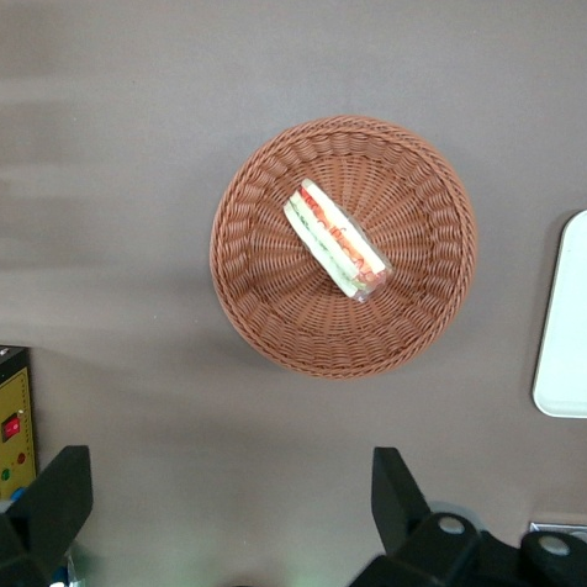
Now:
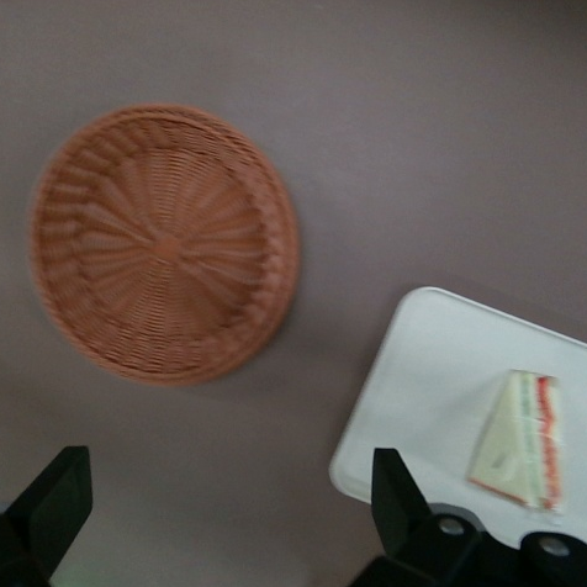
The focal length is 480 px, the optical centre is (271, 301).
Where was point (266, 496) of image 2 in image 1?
[478, 443]
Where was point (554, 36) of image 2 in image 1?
out of view
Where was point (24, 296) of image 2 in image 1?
[206, 337]
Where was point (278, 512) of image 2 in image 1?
[491, 453]
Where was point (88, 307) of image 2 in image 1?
[278, 328]
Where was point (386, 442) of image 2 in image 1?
[577, 360]
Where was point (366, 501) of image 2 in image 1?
[571, 418]
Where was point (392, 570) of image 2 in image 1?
on the gripper
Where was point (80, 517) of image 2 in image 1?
on the gripper
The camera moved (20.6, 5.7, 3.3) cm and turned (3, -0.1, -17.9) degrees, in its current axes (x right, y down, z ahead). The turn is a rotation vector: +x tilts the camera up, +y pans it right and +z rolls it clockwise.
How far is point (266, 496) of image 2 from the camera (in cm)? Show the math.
Match in image 1: (478, 443)
Lens distortion: small
With the camera's turn undone = (478, 443) rotated by (-3, 0.1, 17.9) degrees = (424, 529)
Shift in x = 424 - 266 = 158 px
Pixels from centre = 424 - 271 = 153 px
Depth = (focal length × move right - pixels from centre × move ahead) / shift = (480 × 20.6 - 153 × 3.3) / 158 = (9888 - 504.9) / 158 = 9383.1 / 158 = 59.4 cm
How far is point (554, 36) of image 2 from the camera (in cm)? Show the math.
Match in image 1: out of view, so can't triangulate
Depth ≈ 47.8 cm
